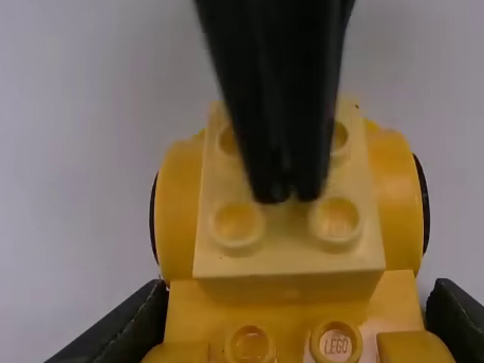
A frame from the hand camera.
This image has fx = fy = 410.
Operator: Determine the left-right offset of the pale yellow brick located at (289,246) from the fingertips. (Unit: centimetres) Format: JSON Use signs: + is right.
Robot: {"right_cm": -0.1}
Operator: Need the vertical delta between the gripper's pointing axis and the pale yellow brick located at (289,246) in gripper coordinates. (Unit: centimetres) Format: JSON Count down as positive.
Robot: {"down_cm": -2.6}
